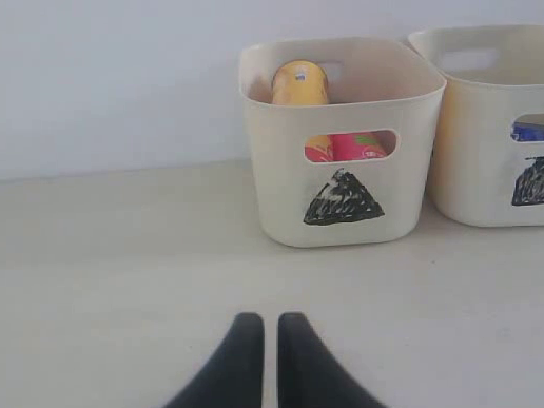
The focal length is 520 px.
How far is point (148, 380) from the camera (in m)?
0.38
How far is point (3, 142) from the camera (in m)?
0.67
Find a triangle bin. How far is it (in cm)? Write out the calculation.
Pixel: (287, 200)
Edge pixels: (250, 148), (434, 134)
Span in the image = √((434 − 250)² + (148 − 134)²) = 185 px
Physical span ≈ 16.1 cm
Depth = focal length × physical span ÷ span in the image = 520 × 16.1 ÷ 185 = 45.3 cm
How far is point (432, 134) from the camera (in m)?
0.46
